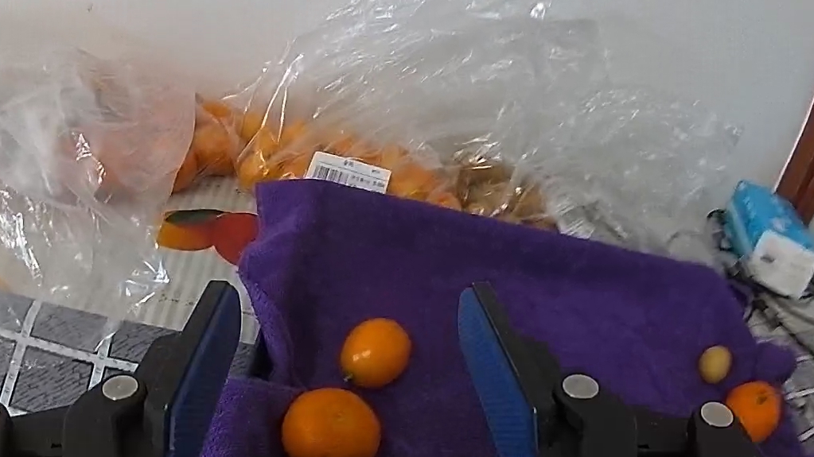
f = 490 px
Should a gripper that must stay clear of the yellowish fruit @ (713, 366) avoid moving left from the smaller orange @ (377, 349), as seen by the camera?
No.
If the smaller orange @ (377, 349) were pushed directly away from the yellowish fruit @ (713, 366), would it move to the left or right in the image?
Left.
